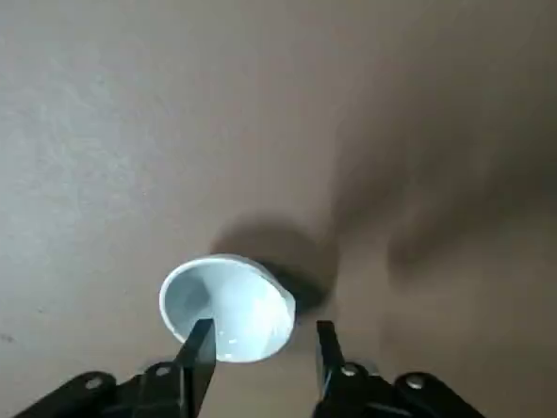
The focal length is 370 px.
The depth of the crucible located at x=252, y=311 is 18cm.
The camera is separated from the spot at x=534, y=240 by 15cm.
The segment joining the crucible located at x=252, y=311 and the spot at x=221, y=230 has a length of 4cm.
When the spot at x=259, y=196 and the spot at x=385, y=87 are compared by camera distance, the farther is the spot at x=259, y=196.
